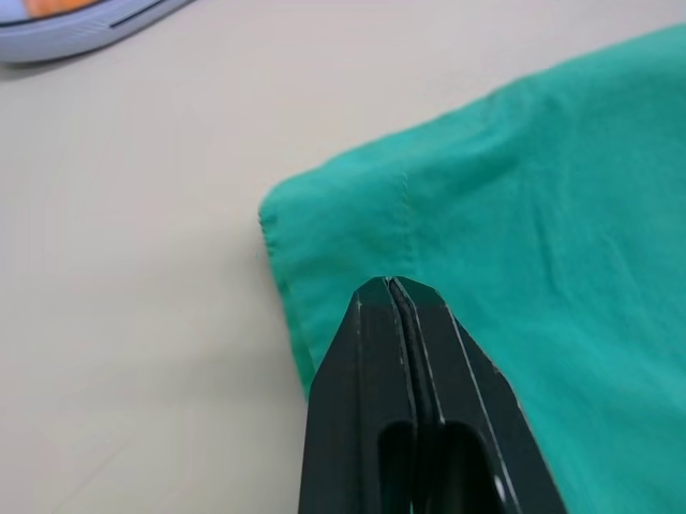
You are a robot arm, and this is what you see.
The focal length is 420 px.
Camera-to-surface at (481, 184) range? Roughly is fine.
115 mm from the camera.
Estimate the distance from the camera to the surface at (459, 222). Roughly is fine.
Maybe 113 mm.
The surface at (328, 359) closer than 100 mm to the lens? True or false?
True
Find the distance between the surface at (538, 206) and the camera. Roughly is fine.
Roughly 114 mm from the viewpoint.
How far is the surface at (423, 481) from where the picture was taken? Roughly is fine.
61 mm from the camera.
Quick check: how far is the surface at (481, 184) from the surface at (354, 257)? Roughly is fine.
Just about 40 mm.
